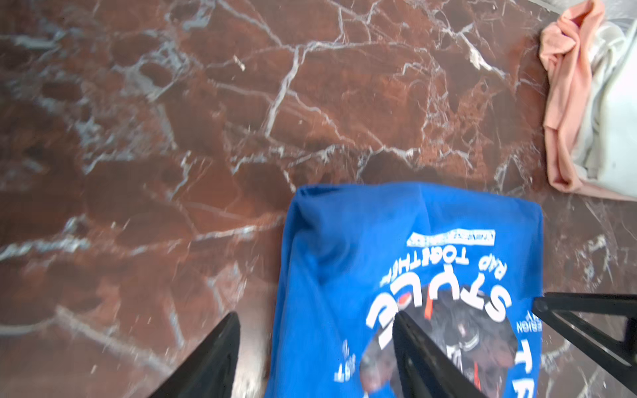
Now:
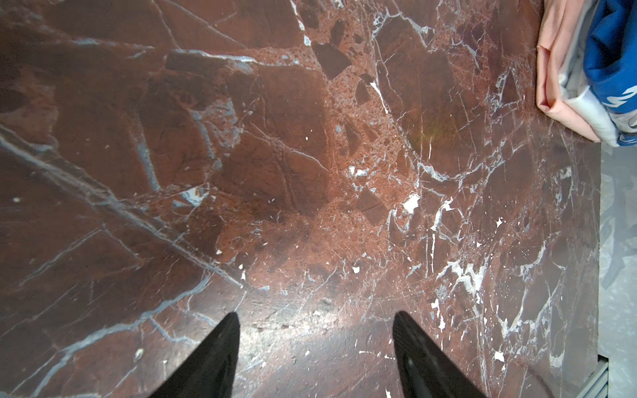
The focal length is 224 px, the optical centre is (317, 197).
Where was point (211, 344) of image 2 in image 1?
on the gripper
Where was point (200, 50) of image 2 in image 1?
[214, 231]
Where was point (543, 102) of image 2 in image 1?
[558, 180]
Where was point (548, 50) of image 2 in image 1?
[556, 129]
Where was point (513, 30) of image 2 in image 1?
[512, 119]
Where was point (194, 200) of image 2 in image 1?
hidden
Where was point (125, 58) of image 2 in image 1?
[163, 253]
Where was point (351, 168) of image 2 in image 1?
hidden
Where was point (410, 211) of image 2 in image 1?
hidden
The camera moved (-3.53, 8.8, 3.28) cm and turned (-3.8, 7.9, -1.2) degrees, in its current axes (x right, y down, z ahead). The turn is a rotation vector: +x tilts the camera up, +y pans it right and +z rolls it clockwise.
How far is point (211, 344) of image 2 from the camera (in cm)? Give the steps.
In image 1: it moves with the camera, so can't triangulate
Depth ≈ 7.4 cm
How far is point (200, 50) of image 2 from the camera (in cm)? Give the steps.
In image 1: (214, 231)
Lens distortion: small, but non-square pixels can throw off triangulation
Depth ≈ 12.4 cm
